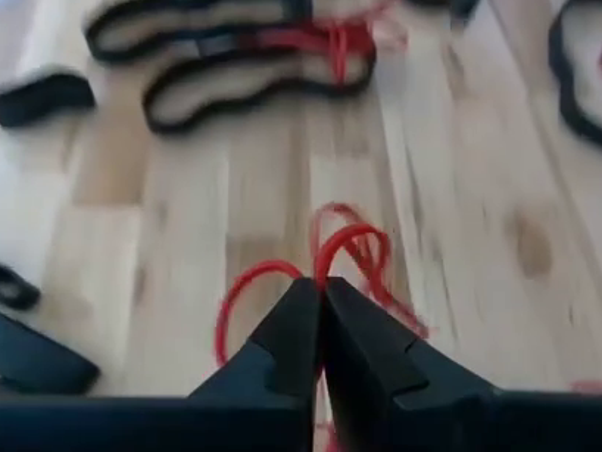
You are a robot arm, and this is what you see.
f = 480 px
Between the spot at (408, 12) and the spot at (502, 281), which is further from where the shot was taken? the spot at (408, 12)
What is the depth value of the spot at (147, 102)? approx. 26.6 cm
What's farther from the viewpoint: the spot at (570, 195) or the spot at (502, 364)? the spot at (570, 195)
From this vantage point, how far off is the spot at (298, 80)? approx. 27.7 cm
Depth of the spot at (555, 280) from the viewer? approx. 23.5 cm
